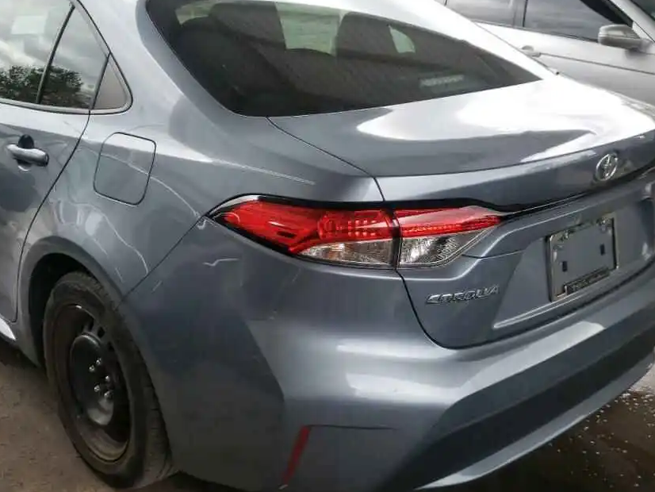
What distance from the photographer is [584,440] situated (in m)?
2.85

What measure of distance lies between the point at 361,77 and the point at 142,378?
3.45ft

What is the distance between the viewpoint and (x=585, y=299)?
6.86ft

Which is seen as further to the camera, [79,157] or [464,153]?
[79,157]

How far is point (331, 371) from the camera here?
5.60ft

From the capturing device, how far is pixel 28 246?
2.36 metres

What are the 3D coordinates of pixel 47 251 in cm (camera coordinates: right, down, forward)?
(-84, 2, 227)

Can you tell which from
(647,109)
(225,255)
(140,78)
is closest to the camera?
(225,255)

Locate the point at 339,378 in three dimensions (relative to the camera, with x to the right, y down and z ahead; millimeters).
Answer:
(26, 290, 1705)

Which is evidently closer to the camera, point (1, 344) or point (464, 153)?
point (464, 153)

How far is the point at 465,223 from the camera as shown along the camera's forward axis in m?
1.72

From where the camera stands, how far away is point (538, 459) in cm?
272

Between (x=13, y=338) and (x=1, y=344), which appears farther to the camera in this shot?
(x=1, y=344)

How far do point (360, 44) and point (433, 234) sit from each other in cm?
102

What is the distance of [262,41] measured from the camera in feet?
7.48

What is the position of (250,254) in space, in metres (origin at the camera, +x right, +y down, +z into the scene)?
(-0.18, 0.02, 1.74)

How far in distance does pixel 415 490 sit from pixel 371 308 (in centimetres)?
49

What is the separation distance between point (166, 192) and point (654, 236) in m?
1.44

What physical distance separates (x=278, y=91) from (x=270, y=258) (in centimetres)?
55

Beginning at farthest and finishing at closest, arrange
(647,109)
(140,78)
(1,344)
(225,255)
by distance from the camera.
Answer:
1. (1,344)
2. (647,109)
3. (140,78)
4. (225,255)

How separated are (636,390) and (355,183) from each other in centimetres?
204

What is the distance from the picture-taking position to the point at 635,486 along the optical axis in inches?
102

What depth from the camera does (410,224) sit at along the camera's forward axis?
5.51ft
